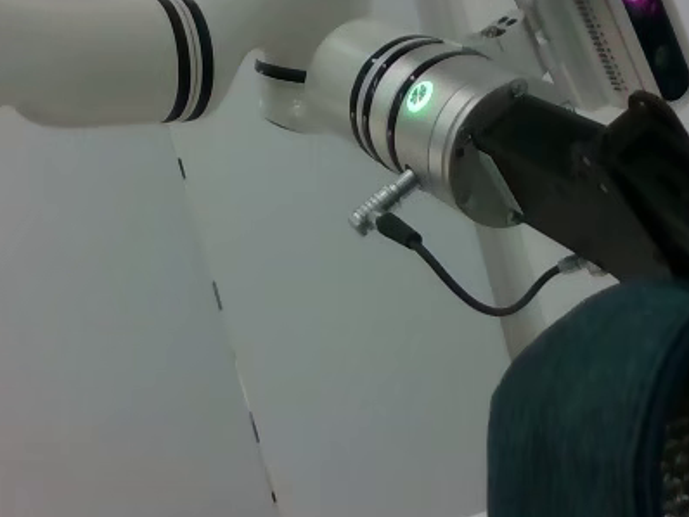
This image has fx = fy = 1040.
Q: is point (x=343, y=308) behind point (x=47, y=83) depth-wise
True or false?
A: true
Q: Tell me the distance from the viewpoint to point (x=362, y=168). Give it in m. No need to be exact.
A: That's 1.3m.
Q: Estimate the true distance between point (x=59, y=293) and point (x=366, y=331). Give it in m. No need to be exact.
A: Somewhere around 0.4m.
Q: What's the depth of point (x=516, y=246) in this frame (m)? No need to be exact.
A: I'd say 1.3m.
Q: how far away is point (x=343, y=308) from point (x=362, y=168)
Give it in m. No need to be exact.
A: Estimated: 0.2m.
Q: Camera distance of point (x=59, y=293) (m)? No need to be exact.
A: I'd estimate 1.4m.
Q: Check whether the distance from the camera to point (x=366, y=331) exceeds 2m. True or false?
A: false
